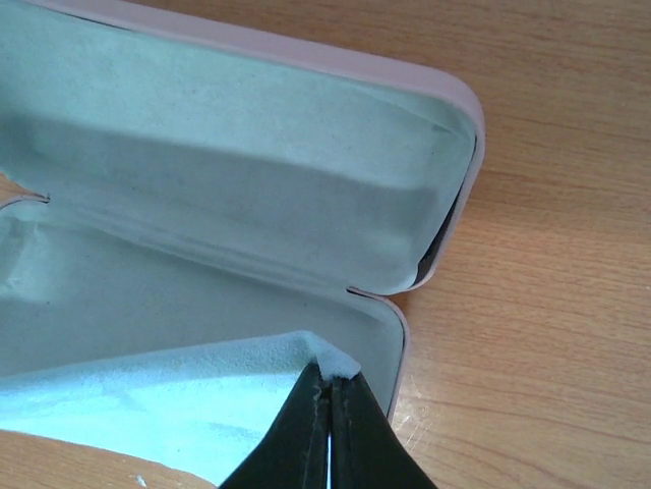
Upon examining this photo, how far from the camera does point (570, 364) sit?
0.138m

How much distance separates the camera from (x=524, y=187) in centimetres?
12.7

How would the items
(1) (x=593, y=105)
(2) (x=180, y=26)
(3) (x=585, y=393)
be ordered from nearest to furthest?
(2) (x=180, y=26), (1) (x=593, y=105), (3) (x=585, y=393)

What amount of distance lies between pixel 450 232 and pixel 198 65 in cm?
8.6

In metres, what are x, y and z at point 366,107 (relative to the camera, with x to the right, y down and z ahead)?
(0.011, -0.036, 0.107)

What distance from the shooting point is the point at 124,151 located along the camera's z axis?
13.8 cm

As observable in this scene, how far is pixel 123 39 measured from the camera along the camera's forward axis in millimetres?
112

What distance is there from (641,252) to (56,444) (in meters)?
0.264

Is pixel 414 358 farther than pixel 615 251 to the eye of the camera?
Yes

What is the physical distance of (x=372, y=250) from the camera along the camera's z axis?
0.130 m

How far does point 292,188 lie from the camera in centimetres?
13.0

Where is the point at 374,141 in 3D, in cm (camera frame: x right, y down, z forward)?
(1.4, -2.9, 11.2)

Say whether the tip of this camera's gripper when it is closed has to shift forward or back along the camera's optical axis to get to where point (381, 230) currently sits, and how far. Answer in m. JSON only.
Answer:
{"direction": "forward", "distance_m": 0.032}

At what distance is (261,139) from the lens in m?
0.123

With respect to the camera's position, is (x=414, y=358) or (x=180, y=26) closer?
(x=180, y=26)

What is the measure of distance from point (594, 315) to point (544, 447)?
5.5 centimetres

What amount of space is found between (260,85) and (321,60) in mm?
25

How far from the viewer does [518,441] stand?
14.8 cm

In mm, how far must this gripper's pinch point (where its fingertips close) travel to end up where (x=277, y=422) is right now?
32

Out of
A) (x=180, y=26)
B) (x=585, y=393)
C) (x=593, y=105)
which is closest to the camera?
(x=180, y=26)

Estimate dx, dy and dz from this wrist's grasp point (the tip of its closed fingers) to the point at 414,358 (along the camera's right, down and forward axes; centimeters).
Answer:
(3.2, 1.1, 5.3)

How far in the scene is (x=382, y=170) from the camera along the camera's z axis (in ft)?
0.387

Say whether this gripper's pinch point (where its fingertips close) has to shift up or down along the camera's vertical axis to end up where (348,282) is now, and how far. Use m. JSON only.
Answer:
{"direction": "up", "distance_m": 0.019}

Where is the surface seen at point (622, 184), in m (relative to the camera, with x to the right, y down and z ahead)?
(0.092, -0.018, 0.121)

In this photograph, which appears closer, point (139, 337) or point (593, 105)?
point (593, 105)

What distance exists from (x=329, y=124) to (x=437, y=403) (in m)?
0.110

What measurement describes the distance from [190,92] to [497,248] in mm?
110
